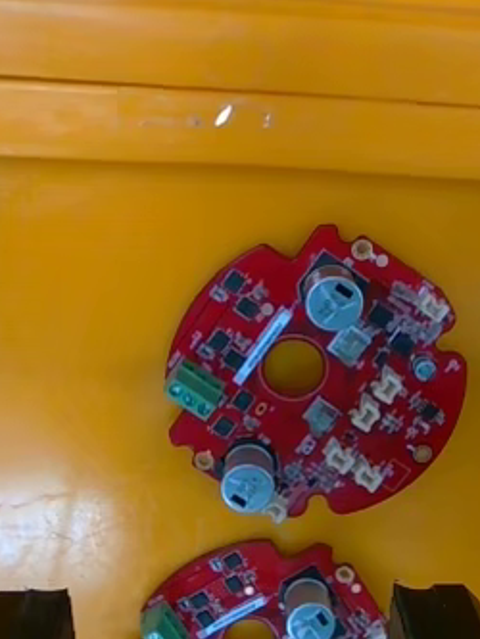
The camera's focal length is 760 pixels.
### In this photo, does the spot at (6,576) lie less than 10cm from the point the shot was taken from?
No

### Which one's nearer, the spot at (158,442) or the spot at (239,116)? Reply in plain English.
Closer: the spot at (239,116)

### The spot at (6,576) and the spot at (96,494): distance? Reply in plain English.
Around 4.6cm, point to point.

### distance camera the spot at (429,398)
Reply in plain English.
Roughly 23.7cm from the viewpoint.

